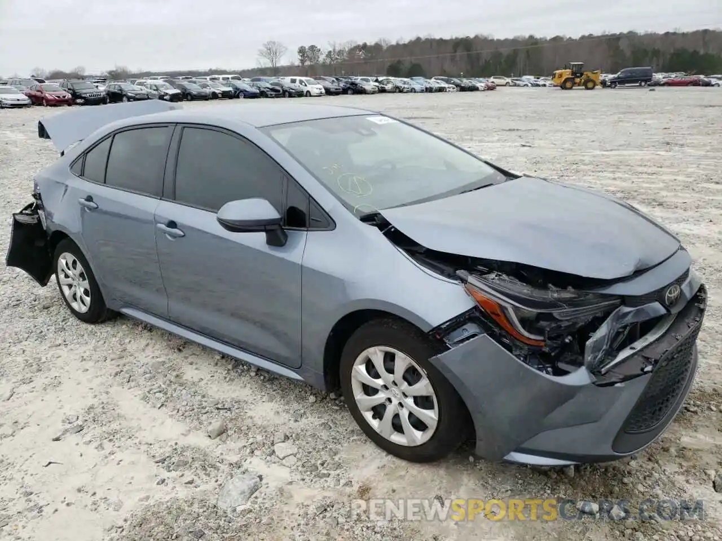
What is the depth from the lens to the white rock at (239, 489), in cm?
274.4
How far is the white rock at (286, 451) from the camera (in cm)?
303.1
